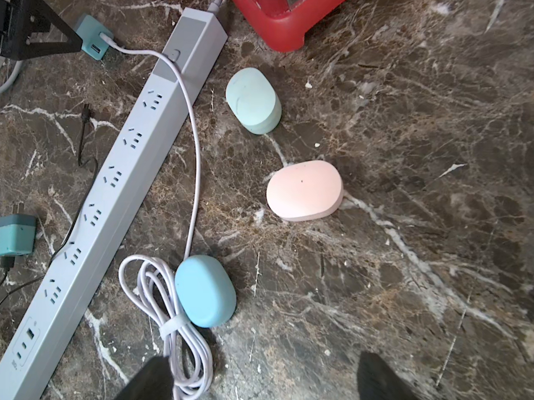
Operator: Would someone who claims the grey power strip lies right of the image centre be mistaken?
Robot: yes
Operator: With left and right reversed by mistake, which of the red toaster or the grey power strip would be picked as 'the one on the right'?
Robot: the grey power strip
